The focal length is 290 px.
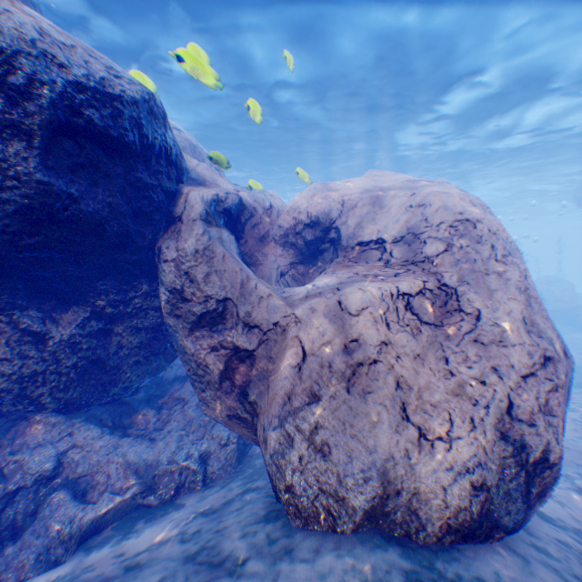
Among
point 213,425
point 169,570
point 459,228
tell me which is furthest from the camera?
point 213,425

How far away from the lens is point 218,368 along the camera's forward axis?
4453 mm

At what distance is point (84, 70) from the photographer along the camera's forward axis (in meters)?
3.25

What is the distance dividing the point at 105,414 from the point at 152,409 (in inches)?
33.7

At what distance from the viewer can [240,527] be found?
3.20m

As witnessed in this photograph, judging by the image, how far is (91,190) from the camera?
3.70 meters

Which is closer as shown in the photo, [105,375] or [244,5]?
[105,375]

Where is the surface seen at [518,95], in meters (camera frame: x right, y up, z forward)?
(10.87, 9.35, 13.89)

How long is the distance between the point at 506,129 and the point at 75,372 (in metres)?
23.3

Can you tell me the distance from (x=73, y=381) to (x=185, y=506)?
2.60m

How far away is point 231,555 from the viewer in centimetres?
277

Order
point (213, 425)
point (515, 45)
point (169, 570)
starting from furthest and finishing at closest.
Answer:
point (515, 45), point (213, 425), point (169, 570)

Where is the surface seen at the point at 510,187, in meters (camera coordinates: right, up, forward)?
(22.17, 10.42, 29.38)

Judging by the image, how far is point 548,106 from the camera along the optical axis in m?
14.9

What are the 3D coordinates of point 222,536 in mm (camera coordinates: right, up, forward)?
(-737, -2640, 3123)

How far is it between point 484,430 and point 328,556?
6.62 ft

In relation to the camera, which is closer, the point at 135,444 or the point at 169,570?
the point at 169,570

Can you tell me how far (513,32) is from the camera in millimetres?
10242

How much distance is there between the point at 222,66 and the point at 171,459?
1414 cm

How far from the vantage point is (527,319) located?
3.94 meters

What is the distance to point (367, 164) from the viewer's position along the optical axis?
23094 mm

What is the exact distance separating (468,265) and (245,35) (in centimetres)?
1151

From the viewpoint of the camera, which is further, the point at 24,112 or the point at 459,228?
the point at 459,228
